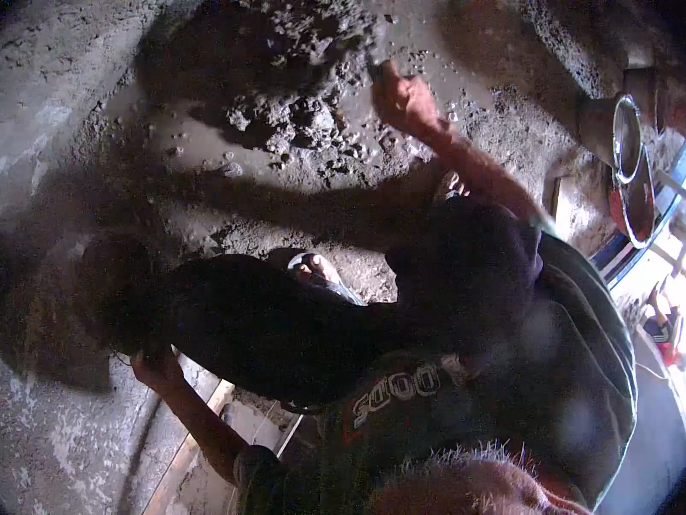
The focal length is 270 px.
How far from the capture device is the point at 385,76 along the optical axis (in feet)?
0.995

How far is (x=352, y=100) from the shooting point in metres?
0.446

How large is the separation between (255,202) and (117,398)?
63.7 cm

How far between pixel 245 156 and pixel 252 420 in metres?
1.048

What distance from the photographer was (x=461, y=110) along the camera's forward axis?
457mm

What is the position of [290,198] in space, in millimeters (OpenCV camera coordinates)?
(-114, -129, 565)

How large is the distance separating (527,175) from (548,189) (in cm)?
10.6

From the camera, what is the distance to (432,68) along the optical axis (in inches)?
16.04

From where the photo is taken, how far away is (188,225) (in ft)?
1.903

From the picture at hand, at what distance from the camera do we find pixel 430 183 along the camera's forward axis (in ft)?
1.780

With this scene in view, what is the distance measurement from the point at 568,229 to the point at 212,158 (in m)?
1.065

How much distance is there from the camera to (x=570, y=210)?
601mm

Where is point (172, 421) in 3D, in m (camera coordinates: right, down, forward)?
(-0.510, 0.493, 0.558)

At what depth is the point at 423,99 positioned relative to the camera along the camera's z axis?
307mm

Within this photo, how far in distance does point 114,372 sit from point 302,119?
756 mm

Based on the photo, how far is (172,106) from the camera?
41.2cm

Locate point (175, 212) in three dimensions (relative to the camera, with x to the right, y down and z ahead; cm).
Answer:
(-41.3, -11.7, 55.5)

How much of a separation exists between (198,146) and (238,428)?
1023 mm
